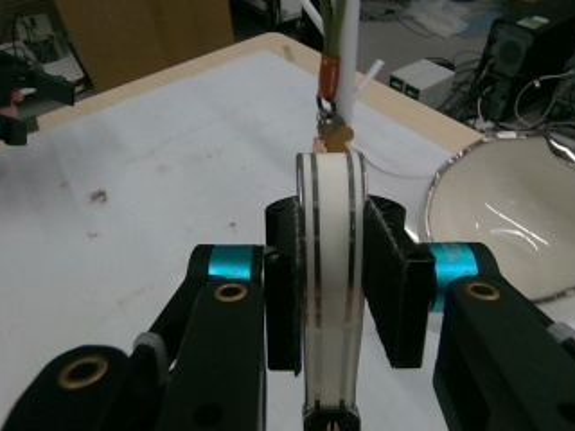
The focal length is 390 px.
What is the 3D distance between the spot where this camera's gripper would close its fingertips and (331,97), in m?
0.246

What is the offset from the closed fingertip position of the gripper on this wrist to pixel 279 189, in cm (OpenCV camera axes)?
(-1.8, -3.4, 29.5)

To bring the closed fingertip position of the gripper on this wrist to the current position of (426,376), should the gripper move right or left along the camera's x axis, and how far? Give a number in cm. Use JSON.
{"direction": "right", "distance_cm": 8.7}

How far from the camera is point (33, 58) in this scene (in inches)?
73.89

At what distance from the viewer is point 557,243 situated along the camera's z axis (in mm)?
290

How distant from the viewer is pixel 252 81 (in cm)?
56.8

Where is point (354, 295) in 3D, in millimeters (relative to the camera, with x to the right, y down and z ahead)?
(17, 20, 96)

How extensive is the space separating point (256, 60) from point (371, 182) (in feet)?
1.114

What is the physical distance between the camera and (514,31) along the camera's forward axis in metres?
1.321

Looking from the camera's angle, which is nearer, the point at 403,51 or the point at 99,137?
the point at 99,137

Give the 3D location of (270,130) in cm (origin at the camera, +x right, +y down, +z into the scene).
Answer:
(-2.1, -10.5, 48.0)

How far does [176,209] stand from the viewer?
0.397m

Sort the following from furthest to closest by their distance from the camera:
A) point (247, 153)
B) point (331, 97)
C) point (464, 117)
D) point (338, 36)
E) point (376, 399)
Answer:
point (464, 117), point (247, 153), point (331, 97), point (338, 36), point (376, 399)

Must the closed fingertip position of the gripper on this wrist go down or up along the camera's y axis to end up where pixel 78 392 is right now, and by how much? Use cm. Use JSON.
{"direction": "down", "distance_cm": 1.6}

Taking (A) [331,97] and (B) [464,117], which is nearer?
(A) [331,97]

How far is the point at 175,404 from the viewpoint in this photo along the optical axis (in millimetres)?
46

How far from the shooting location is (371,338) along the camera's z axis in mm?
292

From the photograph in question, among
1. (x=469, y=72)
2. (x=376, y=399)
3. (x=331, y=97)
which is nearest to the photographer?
(x=376, y=399)

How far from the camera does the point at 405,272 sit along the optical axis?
0.241ft

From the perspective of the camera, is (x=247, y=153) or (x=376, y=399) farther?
(x=247, y=153)

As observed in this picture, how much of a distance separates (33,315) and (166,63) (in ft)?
5.814

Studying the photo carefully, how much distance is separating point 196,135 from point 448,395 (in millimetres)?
456

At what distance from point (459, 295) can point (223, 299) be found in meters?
0.040

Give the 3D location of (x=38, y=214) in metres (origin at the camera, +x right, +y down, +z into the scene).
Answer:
(-0.257, -0.001, 0.404)

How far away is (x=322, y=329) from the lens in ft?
0.321

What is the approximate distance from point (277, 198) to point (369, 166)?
0.101 meters

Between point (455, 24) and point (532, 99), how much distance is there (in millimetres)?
945
